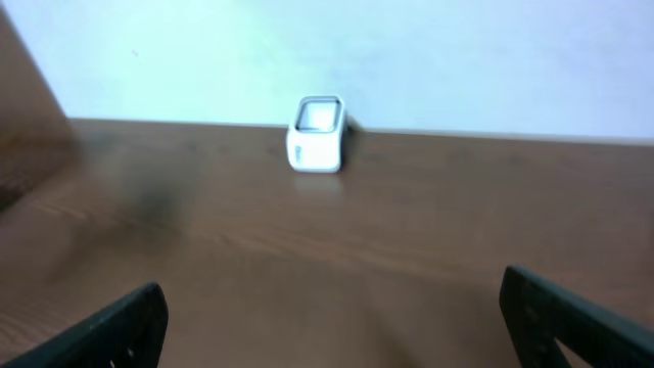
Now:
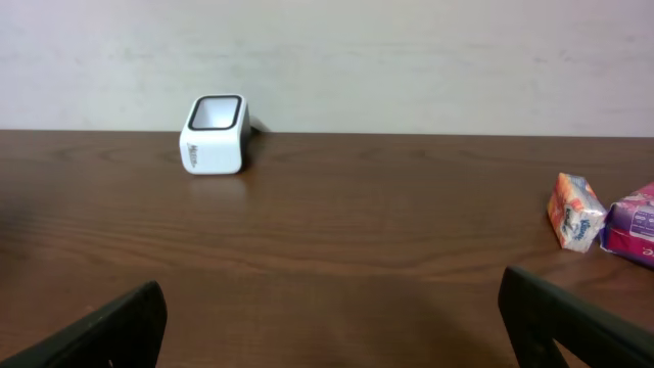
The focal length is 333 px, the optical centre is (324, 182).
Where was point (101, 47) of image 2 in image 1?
[224, 54]
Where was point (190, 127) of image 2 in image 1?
[296, 128]
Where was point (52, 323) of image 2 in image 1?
[203, 288]
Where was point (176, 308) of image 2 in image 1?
[291, 289]
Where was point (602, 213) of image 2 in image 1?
out of view
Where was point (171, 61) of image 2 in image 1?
[279, 66]
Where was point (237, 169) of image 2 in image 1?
[336, 169]
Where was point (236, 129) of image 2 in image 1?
[337, 133]
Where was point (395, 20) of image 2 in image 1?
[500, 23]
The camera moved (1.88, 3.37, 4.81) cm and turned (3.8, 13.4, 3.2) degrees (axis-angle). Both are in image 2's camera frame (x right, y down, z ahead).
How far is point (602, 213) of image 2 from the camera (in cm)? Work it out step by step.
Match in image 1: out of view, so can't triangulate
Depth ≈ 31.0 cm
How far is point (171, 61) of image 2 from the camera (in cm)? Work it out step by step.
Match in image 1: (279, 66)
Lens distortion: small
Corrected for the turn = (279, 66) rotated by (-3.8, -13.4, -3.2) degrees = (191, 89)
Parallax in y = 89 − 61 = 28 px
Pixels from centre = 89 − 182 = -93 px
Depth = (focal length × move down − pixels from centre × move ahead) / parallax = (333 × 3.37 − (-93) × 4.81) / 28 = (1122.21 − (-447.33)) / 28 = 1569.54 / 28 = 56.1 cm
